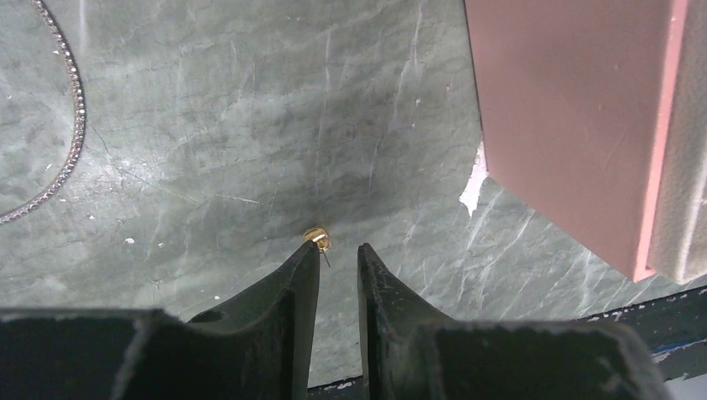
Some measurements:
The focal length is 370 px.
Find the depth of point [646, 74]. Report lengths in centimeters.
7.7 centimeters.
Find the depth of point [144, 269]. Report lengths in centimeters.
15.0 centimeters.
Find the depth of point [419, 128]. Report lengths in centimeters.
15.2 centimeters.
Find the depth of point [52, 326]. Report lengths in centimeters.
3.3 centimeters.
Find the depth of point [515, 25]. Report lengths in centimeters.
11.1 centimeters.
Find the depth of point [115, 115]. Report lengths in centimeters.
12.1 centimeters.
